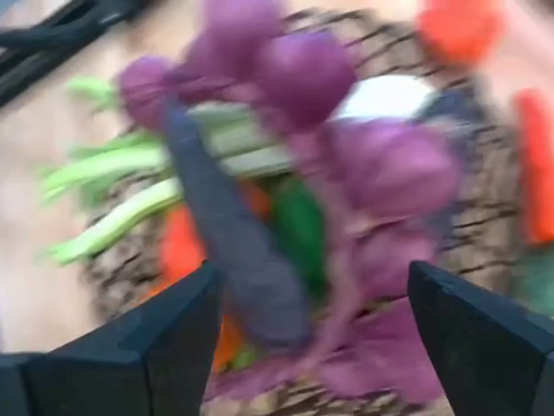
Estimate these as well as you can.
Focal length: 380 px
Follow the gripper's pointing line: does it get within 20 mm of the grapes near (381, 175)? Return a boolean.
False
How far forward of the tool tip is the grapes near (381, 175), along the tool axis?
Around 61 mm
